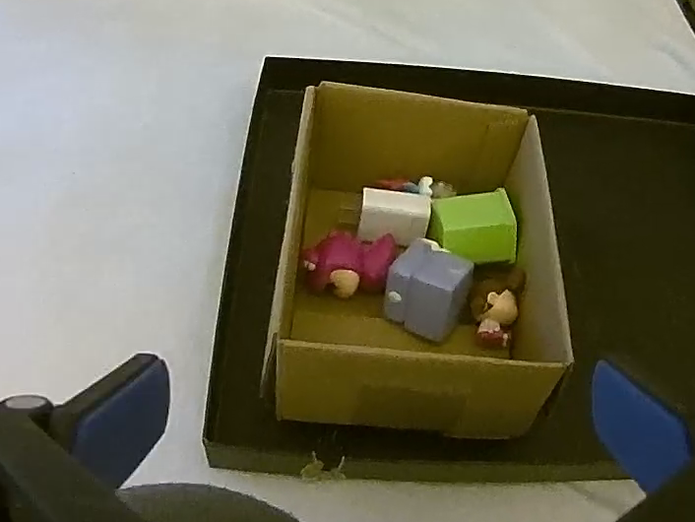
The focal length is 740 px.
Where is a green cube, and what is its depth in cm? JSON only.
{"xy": [473, 226], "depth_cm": 44.0}
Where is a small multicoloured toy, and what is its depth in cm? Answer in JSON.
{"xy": [342, 266], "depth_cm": 43.7}
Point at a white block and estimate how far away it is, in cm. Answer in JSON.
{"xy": [385, 212], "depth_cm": 45.8}
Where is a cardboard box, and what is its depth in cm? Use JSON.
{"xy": [342, 363], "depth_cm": 34.4}
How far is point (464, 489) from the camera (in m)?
0.391
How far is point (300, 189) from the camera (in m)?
0.419
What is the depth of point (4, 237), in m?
0.461
